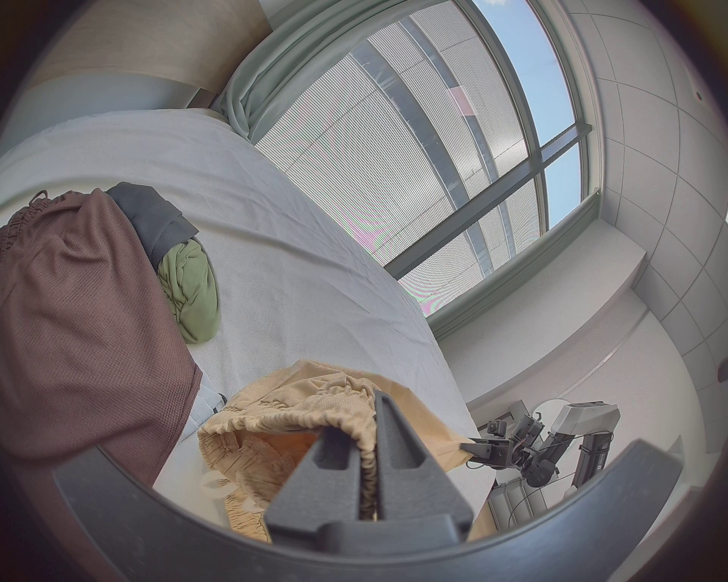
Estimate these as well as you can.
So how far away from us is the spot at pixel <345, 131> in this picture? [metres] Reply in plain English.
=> The estimated depth of the spot at pixel <345, 131> from the camera is 0.891 m.
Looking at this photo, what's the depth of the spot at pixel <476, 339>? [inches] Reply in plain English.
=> In camera coordinates, the spot at pixel <476, 339> has a depth of 76.0 in.
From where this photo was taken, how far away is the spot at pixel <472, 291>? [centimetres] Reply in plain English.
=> The estimated depth of the spot at pixel <472, 291> from the camera is 177.5 cm.
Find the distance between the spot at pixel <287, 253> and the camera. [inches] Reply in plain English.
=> The camera sees the spot at pixel <287, 253> at a depth of 18.8 in.
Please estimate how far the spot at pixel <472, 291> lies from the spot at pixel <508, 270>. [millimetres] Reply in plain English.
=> Measured in 3D, the distance from the spot at pixel <472, 291> to the spot at pixel <508, 270> is 422 mm.
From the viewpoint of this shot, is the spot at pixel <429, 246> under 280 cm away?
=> yep
